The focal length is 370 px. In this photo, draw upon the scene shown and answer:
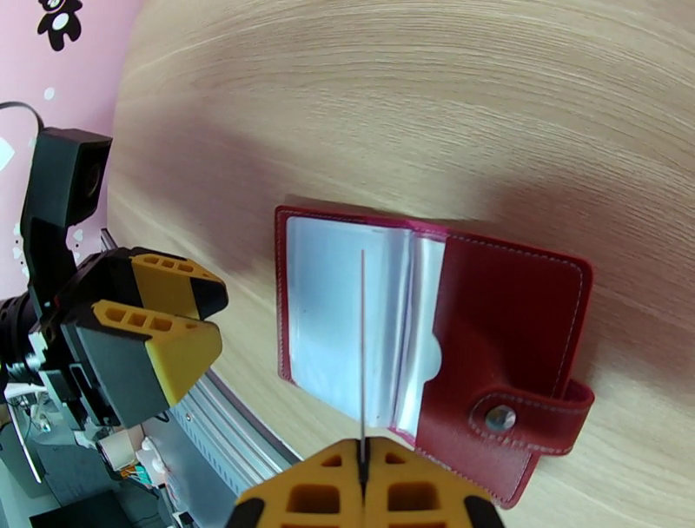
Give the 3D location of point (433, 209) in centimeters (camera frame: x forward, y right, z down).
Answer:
(14.2, 2.8, -2.5)

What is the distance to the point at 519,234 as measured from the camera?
12.2 centimetres

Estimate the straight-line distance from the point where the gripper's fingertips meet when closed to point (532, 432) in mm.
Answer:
49

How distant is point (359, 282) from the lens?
0.159m

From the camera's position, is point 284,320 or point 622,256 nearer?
point 622,256

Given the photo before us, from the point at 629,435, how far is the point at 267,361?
0.215m

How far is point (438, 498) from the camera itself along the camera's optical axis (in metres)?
0.063

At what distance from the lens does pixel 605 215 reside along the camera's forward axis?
0.329ft

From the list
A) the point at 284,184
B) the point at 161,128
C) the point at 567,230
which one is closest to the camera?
the point at 567,230

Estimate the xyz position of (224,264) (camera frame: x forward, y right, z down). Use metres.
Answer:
(0.250, -0.099, -0.006)

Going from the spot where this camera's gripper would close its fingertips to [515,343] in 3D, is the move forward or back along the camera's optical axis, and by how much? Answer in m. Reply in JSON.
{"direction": "forward", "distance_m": 0.021}

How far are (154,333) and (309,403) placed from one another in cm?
11.2

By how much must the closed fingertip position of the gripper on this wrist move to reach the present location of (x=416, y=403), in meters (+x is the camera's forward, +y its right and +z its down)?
(0.063, 0.021, 0.008)

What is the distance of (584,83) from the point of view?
9.4 cm

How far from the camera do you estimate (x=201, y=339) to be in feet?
0.493

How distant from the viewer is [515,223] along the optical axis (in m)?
0.122

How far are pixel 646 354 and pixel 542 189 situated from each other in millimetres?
71

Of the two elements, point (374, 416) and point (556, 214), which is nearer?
point (556, 214)

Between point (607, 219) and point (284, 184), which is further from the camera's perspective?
point (284, 184)

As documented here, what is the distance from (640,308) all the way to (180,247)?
13.04 inches

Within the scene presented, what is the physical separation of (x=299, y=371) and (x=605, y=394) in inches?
6.14

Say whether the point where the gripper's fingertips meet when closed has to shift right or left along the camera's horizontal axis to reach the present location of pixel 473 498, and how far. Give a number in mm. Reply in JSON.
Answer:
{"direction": "right", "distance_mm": 20}

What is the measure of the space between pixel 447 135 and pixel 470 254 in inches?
1.88

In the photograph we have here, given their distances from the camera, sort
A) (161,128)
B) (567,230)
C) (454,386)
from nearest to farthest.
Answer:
(567,230) < (454,386) < (161,128)

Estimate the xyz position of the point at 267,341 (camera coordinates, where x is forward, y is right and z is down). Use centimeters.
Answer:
(23.2, -6.2, 4.5)

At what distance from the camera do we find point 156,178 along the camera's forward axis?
321mm

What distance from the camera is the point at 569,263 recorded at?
9.6 cm
